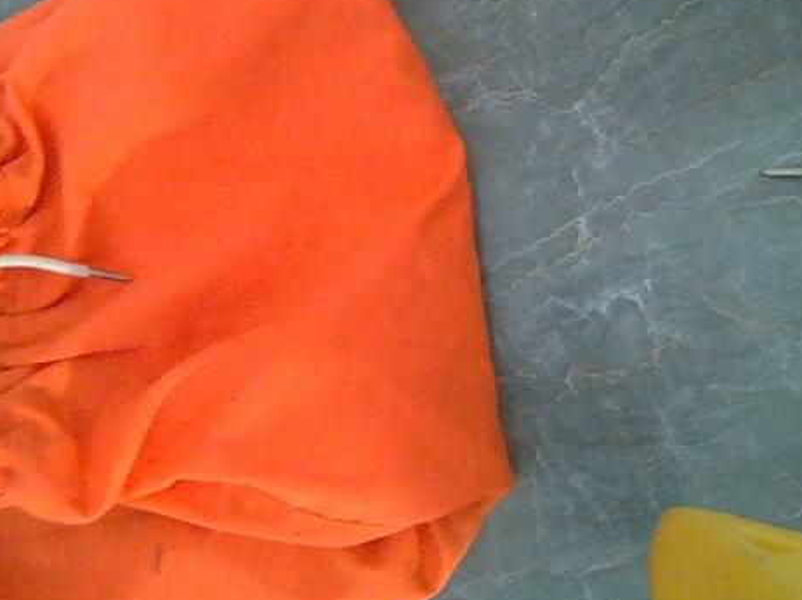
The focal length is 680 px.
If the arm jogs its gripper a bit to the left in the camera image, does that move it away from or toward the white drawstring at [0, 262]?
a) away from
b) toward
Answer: b) toward
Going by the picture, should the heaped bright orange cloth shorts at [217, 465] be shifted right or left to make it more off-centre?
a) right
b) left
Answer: b) left
